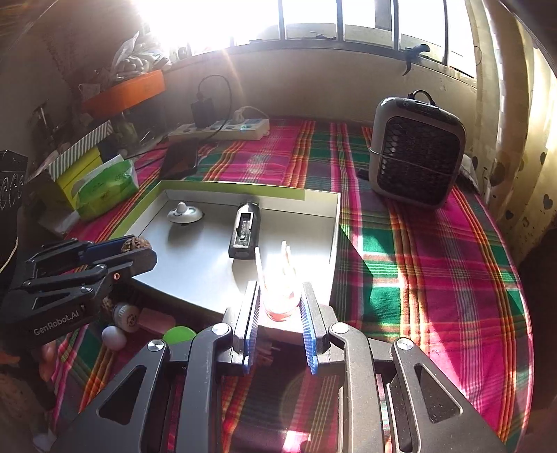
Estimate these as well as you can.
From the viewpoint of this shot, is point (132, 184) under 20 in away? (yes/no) Yes.
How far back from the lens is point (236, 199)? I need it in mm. 257
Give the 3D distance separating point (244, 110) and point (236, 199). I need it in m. 0.315
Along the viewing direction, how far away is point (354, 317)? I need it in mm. 160
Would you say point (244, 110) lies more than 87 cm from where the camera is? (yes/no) No.
